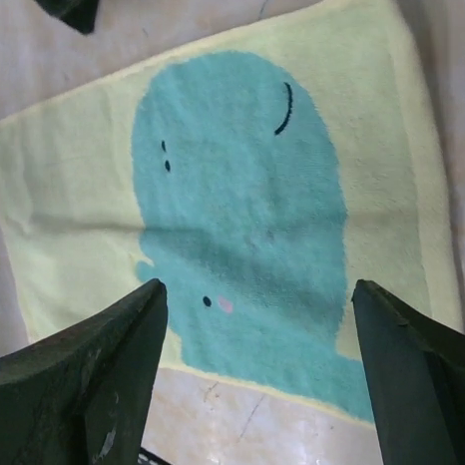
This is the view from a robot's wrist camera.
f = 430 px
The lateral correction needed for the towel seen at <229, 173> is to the left.
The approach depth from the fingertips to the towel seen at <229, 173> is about 128 mm.
